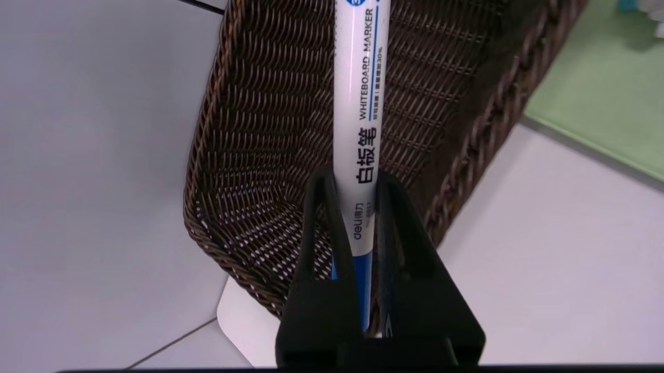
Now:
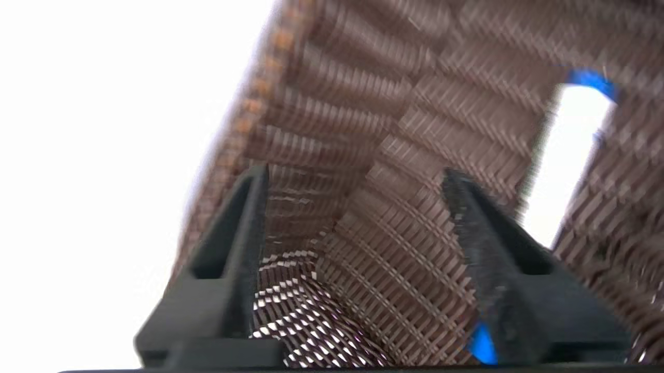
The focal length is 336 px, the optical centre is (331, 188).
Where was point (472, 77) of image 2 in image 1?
hidden
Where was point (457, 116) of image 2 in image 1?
hidden
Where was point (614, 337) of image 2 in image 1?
on the gripper
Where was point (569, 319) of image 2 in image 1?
on the gripper
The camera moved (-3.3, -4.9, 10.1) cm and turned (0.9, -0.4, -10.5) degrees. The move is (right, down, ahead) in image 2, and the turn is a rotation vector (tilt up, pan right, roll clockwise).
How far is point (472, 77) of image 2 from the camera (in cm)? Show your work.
Same point in image 1: hidden, so can't triangulate
Depth by eye ~ 19.3 cm
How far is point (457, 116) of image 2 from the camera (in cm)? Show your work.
Same point in image 1: hidden, so can't triangulate
Depth by eye ~ 19.9 cm
